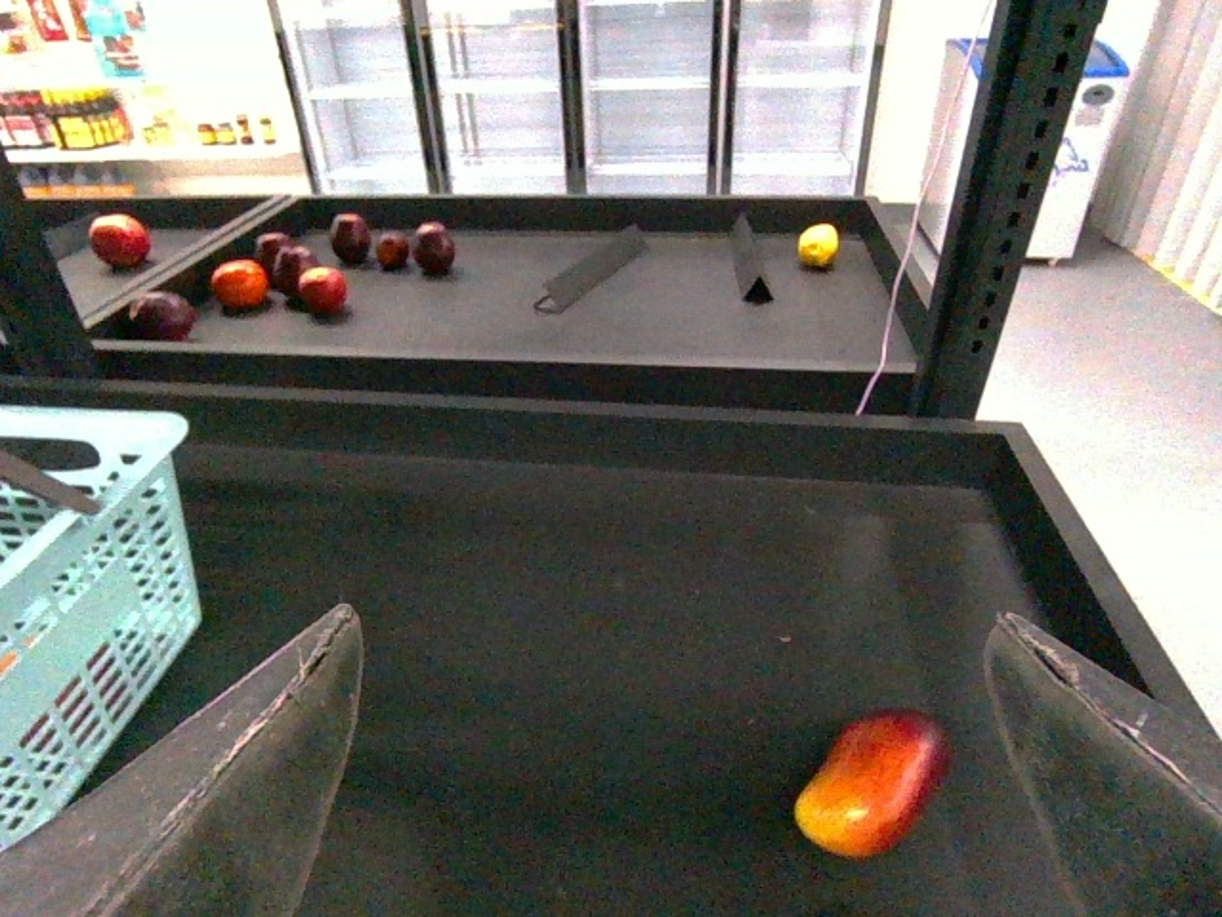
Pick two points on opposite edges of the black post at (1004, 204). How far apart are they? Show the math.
True span ~ 7.3 cm
Opposite edges: (957, 190), (1037, 215)
Span in the image = sqrt((1037 - 957)**2 + (215 - 190)**2) = 84 px
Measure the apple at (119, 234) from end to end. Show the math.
True span ~ 9.9 cm
Opposite edges: (119, 214), (119, 268)
Span in the image = 268 - 214 = 54 px
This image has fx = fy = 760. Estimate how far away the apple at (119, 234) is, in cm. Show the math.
Distance = focal length * true span / span in the image = 760 * 9.9 / 54 = 139.3 cm
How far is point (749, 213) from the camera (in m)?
1.46
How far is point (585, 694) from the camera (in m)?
0.58
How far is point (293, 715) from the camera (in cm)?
7.9
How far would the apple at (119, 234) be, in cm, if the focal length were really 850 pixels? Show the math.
Distance = focal length * true span / span in the image = 850 * 9.9 / 54 = 155.8 cm
